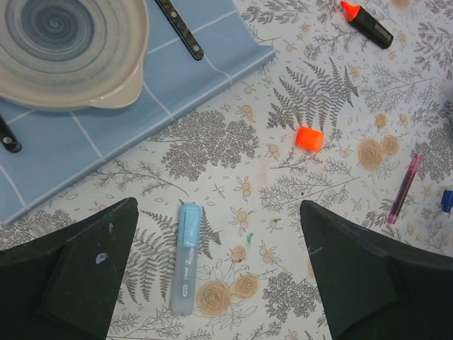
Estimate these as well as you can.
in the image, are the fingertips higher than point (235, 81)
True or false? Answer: False.
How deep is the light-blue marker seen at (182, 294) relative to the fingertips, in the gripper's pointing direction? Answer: 0.6 cm.
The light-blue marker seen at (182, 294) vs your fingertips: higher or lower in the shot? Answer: Lower.
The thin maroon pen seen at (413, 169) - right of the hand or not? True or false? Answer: True.
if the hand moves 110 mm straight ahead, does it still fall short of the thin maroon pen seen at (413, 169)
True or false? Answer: True.
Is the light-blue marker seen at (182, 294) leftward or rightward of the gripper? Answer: Left.
